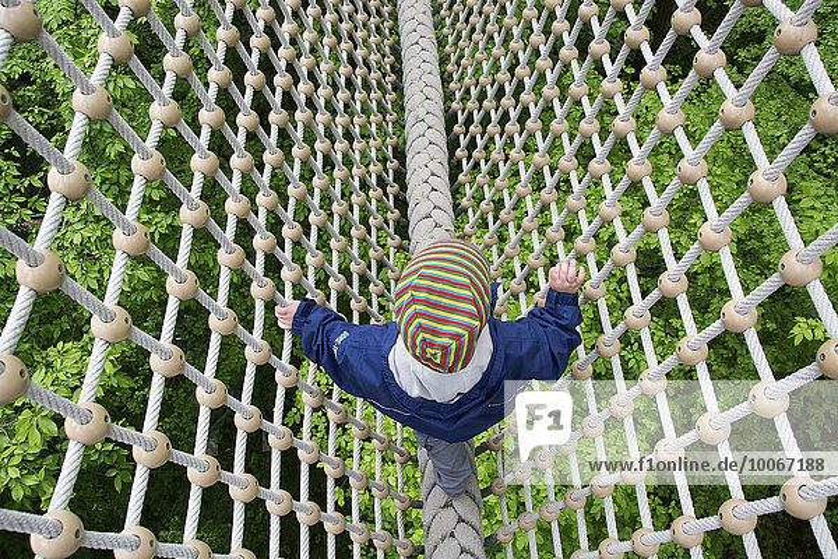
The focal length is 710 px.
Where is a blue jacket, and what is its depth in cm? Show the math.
Location: (474, 407)
Edges: (312, 359), (566, 359)
Size in the image = 566 - 312 = 254 px
Actual size ≈ 46.9 cm
Depth = focal length · actual size / size in the image = 710 · 46.9 / 254 = 131.1 cm
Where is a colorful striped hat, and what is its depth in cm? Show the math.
Location: (443, 303)
Edges: (435, 369), (453, 239)
Size in the image = √((453 - 435)² + (369 - 239)²) = 131 px
Actual size ≈ 20.4 cm
Depth = focal length · actual size / size in the image = 710 · 20.4 / 131 = 110.6 cm
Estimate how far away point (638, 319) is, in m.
1.35
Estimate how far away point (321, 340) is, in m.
1.39
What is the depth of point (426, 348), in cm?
111.3
